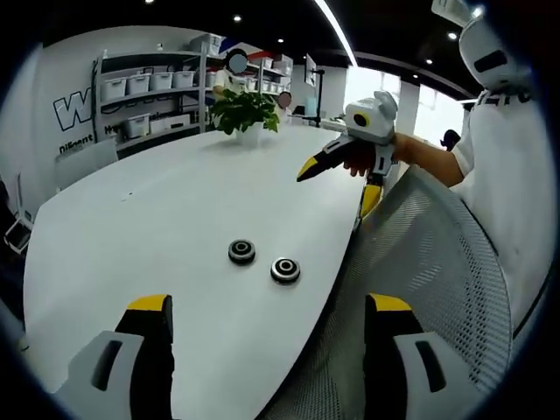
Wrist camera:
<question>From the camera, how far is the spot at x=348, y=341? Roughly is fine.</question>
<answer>7 in</answer>
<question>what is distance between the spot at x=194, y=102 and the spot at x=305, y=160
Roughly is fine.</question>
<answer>106 in</answer>
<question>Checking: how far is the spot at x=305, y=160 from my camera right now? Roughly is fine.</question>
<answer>29 in</answer>
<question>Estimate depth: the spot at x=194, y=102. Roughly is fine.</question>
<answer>94 in</answer>
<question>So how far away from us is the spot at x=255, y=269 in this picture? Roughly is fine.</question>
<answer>11 in</answer>
